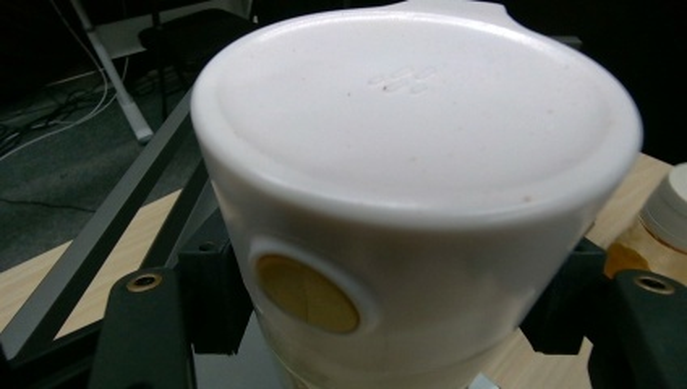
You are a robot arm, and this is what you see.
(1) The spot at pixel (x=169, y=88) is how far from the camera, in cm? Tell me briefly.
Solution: Around 208 centimeters.
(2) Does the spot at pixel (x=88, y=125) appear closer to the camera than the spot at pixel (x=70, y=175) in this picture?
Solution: no
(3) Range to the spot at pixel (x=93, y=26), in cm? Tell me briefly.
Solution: Looks like 184 centimeters.
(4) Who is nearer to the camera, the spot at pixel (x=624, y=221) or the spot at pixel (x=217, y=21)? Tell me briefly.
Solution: The spot at pixel (x=624, y=221) sits closer.
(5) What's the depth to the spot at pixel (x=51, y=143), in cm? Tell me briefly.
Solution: 188 centimeters or so.
